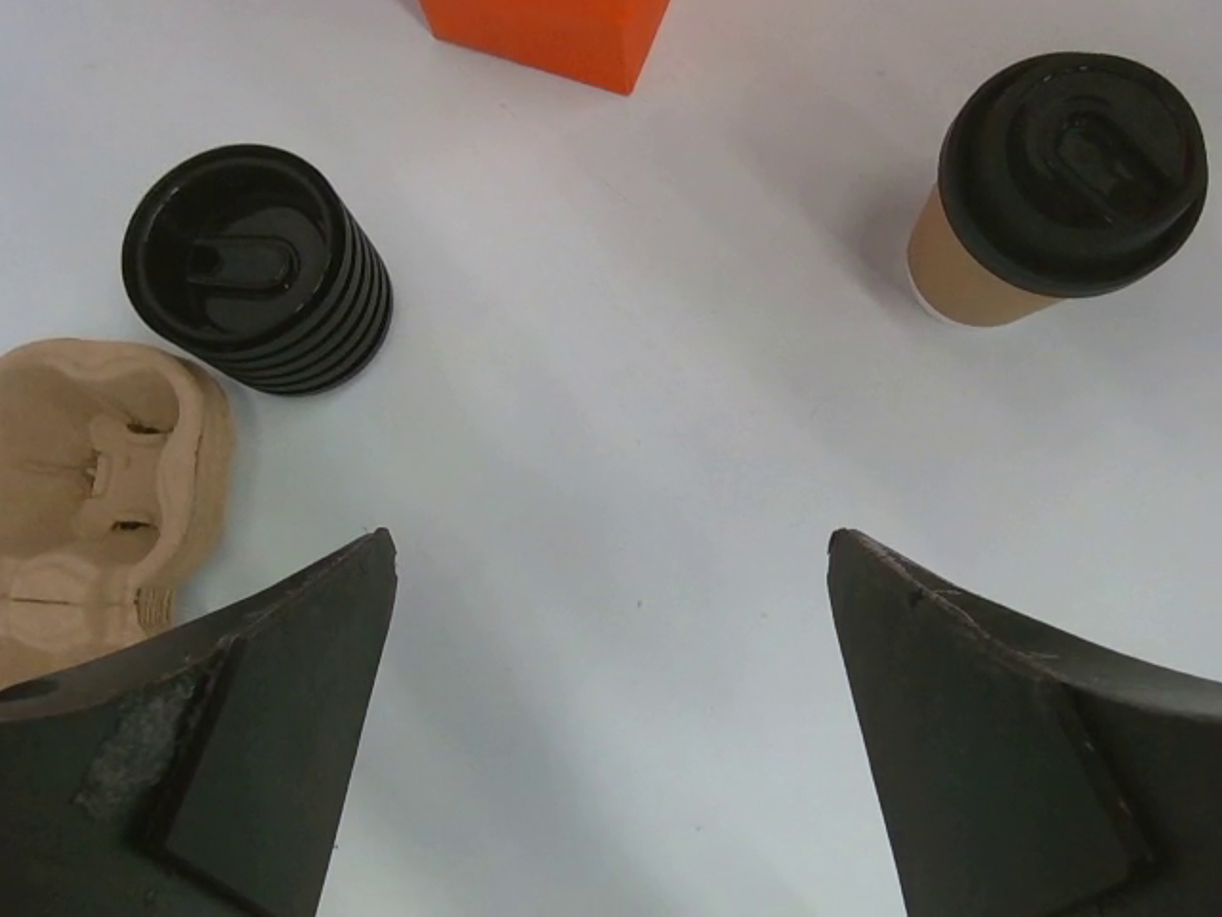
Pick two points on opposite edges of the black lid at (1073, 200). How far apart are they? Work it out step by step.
Actual size ≈ 8.3 cm
Opposite edges: (1073, 54), (1073, 297)
Apparent size = 297 - 54 = 243 px
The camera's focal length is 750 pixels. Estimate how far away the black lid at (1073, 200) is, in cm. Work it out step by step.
Distance from the camera = focal length · actual size / apparent size = 750 · 8.3 / 243 = 25.6 cm
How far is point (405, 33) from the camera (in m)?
0.383
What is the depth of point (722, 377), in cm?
34.8
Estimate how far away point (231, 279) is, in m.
0.306
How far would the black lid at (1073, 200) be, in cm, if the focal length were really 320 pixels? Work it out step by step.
Distance from the camera = focal length · actual size / apparent size = 320 · 8.3 / 243 = 10.9 cm
